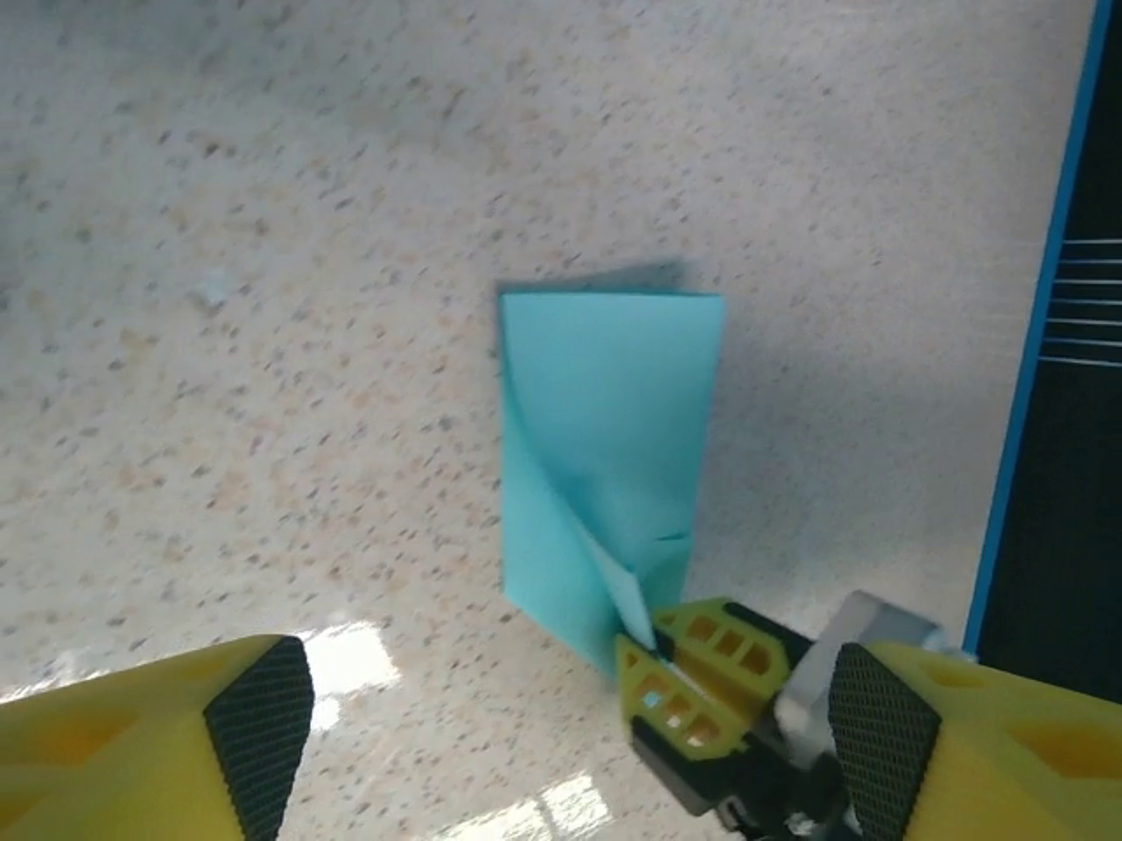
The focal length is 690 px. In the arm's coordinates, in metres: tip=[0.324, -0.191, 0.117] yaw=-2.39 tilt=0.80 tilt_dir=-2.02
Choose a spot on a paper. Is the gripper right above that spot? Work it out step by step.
Paper: pixel (609, 375)
Where the gripper would land: (270, 491)
Error right in the image ≈ 0.120 m
Error up in the image ≈ 0.018 m
Image right, in the arm's axes = (cos(yaw), sin(yaw)) = (cos(-2.39), sin(-2.39)) = (-0.731, -0.683)
Image up, in the arm's axes = (-sin(yaw), cos(yaw)) = (0.683, -0.731)
Move = error right × image right + error up × image up = 0.120 × (-0.731, -0.683) + 0.018 × (0.683, -0.731) = (-0.075, -0.095) m
New position = tip + move = (0.324, -0.191) + (-0.075, -0.095) = (0.249, -0.286) m
Distance to move = √((-0.075)² + (-0.095)²) = 0.121 m
Lined up (within 0.02 m)? 0.121 ≥ 0.02, so no
